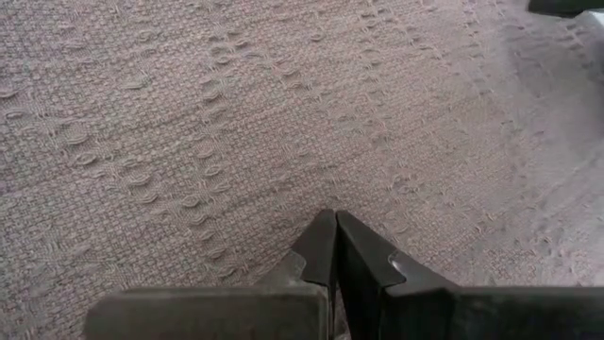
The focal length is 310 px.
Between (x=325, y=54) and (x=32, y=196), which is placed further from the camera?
(x=325, y=54)

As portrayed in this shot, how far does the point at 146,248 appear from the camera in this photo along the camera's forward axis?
3.78 inches

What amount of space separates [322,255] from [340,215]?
30 millimetres

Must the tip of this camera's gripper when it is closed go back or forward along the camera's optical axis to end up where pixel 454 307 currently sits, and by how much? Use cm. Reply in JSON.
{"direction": "back", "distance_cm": 7.4}

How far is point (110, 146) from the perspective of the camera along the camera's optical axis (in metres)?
0.10

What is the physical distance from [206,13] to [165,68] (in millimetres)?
28

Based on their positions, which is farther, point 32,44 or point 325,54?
point 325,54

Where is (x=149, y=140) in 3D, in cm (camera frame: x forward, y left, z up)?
(10.1, 5.2, 1.1)

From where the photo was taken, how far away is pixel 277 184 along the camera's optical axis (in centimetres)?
11.3

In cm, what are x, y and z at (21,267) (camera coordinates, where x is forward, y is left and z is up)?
(8.5, 8.0, -2.7)

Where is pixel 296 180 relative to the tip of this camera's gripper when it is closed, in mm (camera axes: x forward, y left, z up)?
(6, 13, 16)

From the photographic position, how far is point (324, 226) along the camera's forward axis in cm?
9.0

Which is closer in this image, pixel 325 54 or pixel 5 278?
pixel 5 278

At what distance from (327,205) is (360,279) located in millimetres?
49

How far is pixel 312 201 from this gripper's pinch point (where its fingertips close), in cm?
1.3

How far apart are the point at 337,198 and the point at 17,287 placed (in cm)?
10.2

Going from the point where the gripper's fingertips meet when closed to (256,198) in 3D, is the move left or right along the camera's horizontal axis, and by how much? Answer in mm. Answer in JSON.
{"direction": "left", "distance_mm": 27}

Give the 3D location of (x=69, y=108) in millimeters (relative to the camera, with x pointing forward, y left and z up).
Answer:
(96, 74, 21)

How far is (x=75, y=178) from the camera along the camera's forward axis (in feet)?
0.30

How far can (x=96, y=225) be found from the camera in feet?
0.31

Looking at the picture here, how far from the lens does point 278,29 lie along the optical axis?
127 mm

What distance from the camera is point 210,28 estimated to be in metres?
0.12

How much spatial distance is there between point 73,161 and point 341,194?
91 millimetres

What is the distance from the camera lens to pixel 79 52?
10.0 cm
